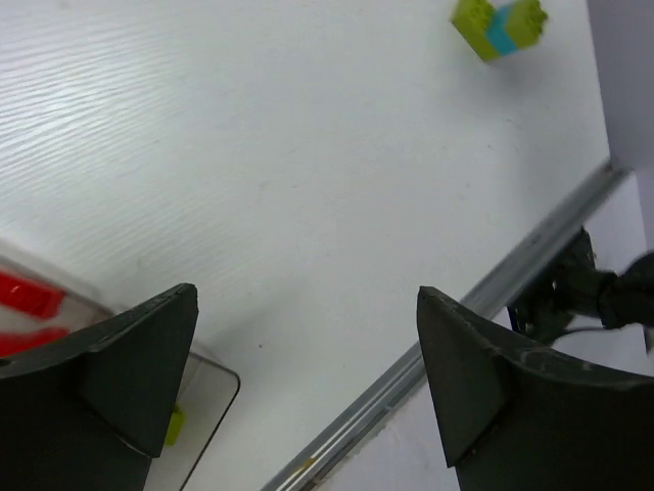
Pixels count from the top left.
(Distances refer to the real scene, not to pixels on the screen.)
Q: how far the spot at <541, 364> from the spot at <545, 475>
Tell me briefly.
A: I'd say 19 millimetres.
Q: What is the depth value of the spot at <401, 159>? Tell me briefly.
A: It's roughly 370 millimetres from the lens.
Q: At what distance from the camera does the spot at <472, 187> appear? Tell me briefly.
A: 431 millimetres or so.
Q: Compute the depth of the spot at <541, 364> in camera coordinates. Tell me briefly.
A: 75 millimetres, roughly.
